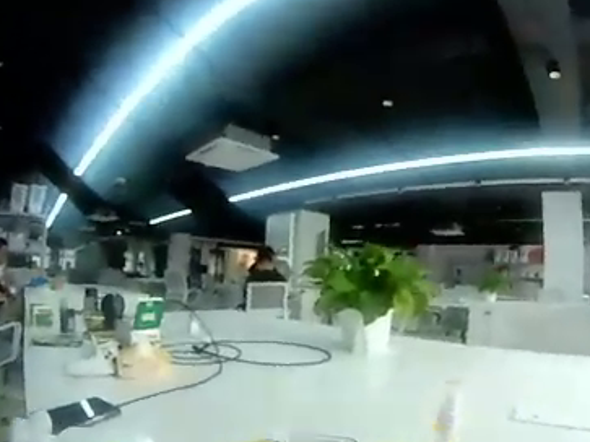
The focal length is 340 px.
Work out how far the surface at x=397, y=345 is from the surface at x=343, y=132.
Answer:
~115.7 in.
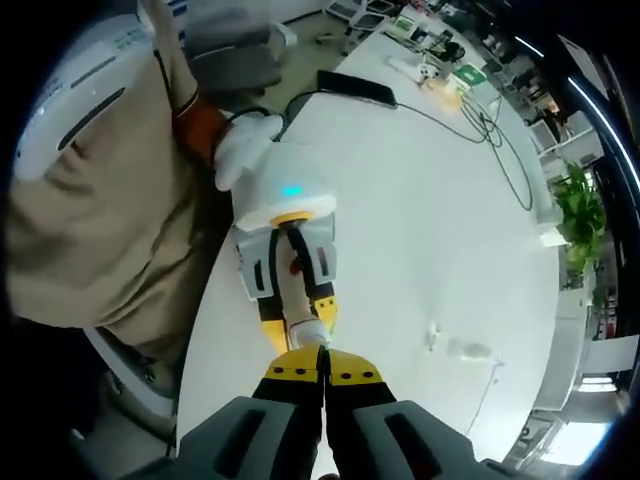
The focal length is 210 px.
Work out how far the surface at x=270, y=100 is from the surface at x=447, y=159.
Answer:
~46.2 in.
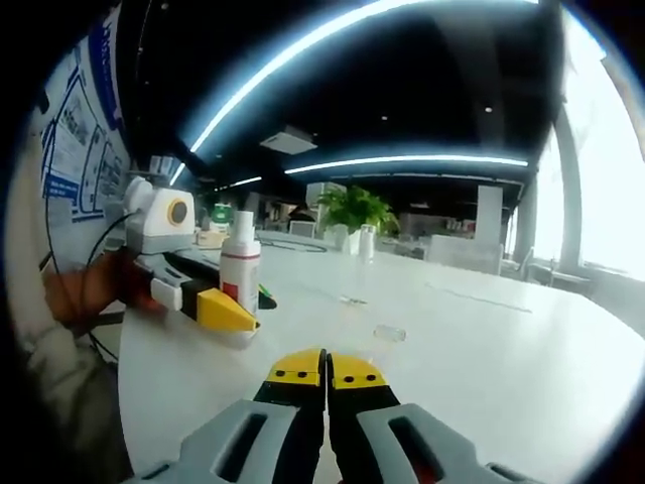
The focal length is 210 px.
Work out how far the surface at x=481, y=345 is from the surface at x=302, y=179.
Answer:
~218.3 in.
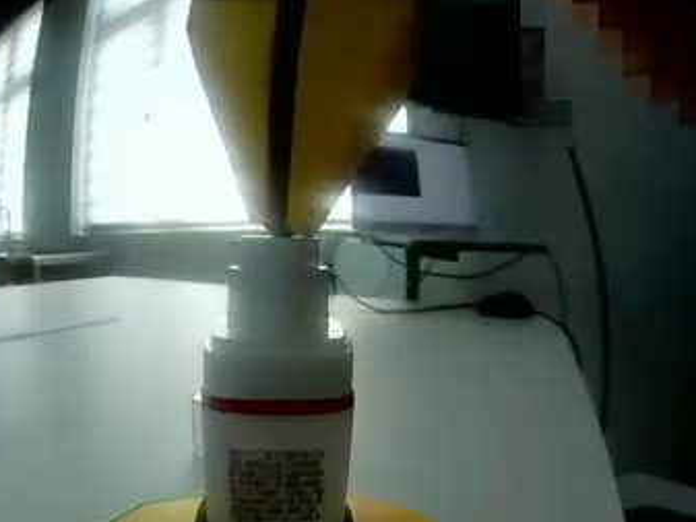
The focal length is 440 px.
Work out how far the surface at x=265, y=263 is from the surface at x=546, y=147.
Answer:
~43.6 in.
